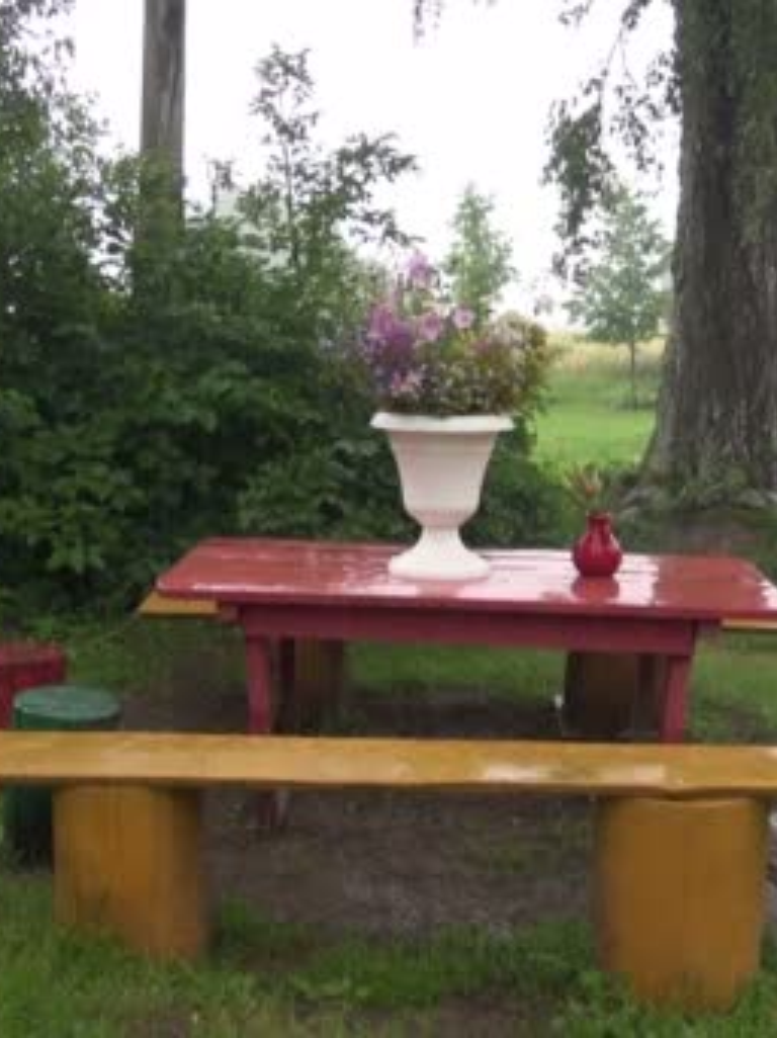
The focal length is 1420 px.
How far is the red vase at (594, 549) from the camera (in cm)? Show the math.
Opposite edges: (597, 510), (597, 579)
Physical size ≈ 20.4 cm
Apparent size = 579 − 510 = 69 px
Distance from the camera = focal length × physical size ÷ apparent size = 1420 × 20.4 ÷ 69 = 419.8 cm
